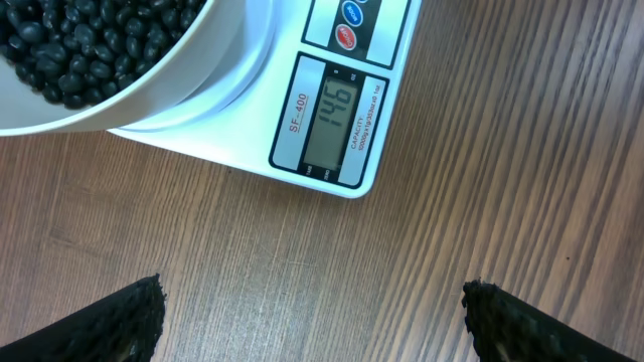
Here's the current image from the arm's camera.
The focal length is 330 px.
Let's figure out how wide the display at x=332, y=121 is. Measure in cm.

Something like 2.0 centimeters.

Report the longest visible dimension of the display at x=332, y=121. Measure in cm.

close to 5.0 centimeters

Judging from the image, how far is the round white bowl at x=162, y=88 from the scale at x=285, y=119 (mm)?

The distance is about 79 millimeters.

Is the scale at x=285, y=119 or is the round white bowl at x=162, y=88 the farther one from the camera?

That's the scale.

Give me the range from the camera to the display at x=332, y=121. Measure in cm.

About 18.8 centimeters from the camera.

